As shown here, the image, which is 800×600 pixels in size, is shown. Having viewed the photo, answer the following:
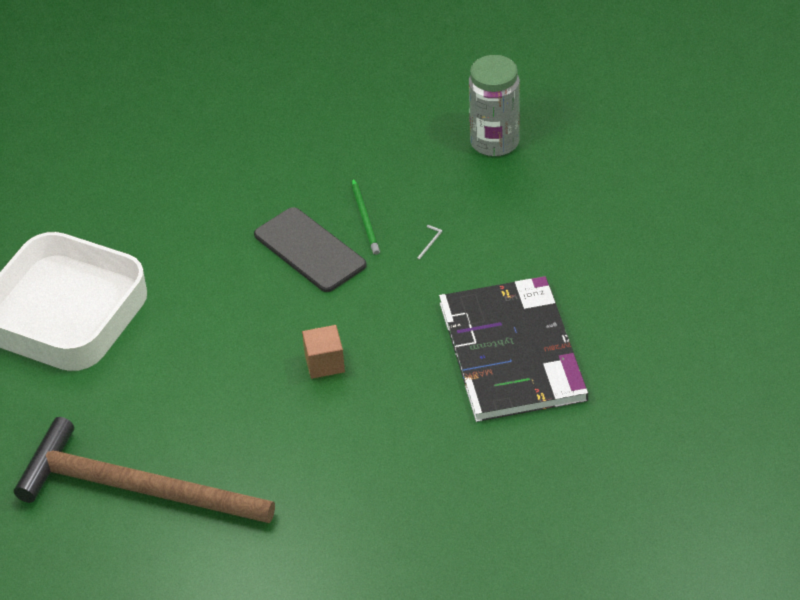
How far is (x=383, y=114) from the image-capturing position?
8.989 ft

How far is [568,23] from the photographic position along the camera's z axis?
2859 millimetres

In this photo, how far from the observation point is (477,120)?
103.55 inches

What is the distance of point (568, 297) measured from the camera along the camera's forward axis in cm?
248.4

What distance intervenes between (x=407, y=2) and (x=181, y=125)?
403 millimetres

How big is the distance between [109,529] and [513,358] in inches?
20.47

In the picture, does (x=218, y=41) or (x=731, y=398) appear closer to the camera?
(x=731, y=398)

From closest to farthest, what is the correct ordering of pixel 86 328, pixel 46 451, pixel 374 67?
1. pixel 46 451
2. pixel 86 328
3. pixel 374 67

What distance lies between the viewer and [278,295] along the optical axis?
98.77 inches

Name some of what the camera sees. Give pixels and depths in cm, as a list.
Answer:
- pen [365,218]: 258.6 cm
- phone [310,249]: 255.2 cm

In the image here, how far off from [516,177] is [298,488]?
0.580m

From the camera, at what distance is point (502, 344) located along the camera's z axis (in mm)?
2414

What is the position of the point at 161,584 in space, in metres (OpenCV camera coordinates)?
(-0.264, 0.314, 2.208)

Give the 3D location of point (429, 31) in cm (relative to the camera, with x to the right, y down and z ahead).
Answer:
(4.2, -38.4, 286.1)

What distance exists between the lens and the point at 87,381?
7.947 feet

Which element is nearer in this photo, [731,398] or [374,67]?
[731,398]

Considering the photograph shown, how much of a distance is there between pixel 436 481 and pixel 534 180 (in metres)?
0.519

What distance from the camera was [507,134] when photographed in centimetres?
264.1
